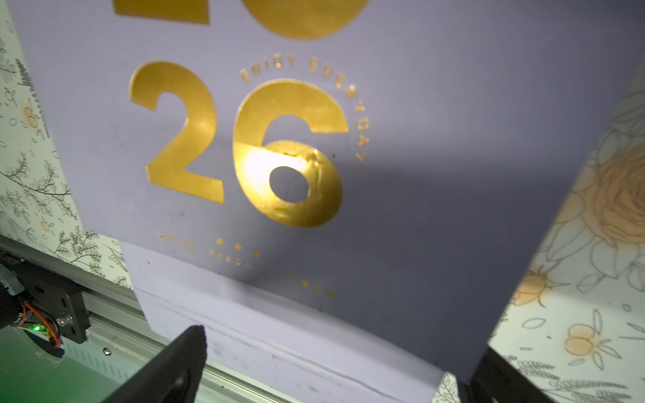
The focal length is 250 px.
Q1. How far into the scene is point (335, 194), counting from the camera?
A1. 6.5 cm.

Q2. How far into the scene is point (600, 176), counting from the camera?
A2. 9.7 cm.

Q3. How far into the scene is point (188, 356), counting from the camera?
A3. 8.6 cm.

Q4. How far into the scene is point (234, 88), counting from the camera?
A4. 6.3 cm.

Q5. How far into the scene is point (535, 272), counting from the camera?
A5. 11.6 cm.

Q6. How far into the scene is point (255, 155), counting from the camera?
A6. 6.9 cm.

